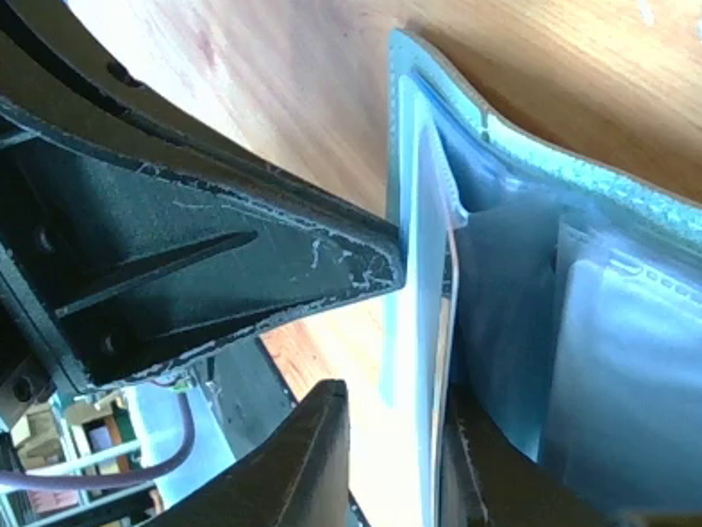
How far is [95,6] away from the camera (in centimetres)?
52.0

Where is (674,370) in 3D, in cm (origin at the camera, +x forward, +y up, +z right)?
(10.5, -1.5, 4.6)

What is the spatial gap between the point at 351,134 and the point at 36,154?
0.080 meters

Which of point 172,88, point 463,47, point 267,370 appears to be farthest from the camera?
point 172,88

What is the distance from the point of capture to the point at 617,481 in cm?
11.9

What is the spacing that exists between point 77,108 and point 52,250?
3.4 cm

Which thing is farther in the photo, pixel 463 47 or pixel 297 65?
pixel 297 65

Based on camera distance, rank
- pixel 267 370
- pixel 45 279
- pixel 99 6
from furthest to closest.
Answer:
pixel 99 6
pixel 267 370
pixel 45 279

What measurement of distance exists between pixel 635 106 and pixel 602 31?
0.013 m

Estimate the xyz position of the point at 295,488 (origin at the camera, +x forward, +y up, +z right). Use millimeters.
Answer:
(89, -26, -6)

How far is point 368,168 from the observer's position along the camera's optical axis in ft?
0.680

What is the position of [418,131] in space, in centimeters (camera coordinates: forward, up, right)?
(16.2, 2.8, 1.5)

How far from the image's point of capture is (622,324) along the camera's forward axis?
111mm

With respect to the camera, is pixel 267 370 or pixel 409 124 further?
pixel 267 370

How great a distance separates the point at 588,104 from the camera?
4.96 inches

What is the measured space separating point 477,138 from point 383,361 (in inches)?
4.23

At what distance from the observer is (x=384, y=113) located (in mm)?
191

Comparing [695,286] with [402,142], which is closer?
[695,286]

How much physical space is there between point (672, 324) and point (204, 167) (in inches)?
4.21

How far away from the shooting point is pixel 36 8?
0.589 ft

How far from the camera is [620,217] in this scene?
109 millimetres

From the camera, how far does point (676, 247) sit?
101mm

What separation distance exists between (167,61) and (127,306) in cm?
22.0
